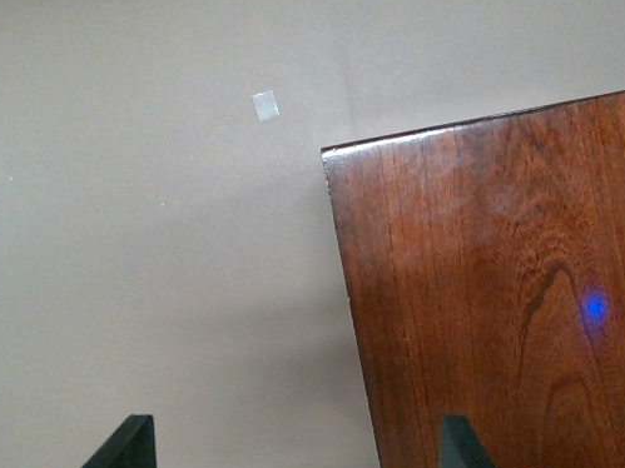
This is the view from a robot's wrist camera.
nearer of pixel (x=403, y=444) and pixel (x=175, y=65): pixel (x=403, y=444)
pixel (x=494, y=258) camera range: 0.351 m
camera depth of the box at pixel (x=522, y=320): 0.354 m
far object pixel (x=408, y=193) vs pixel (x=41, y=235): pixel (x=41, y=235)
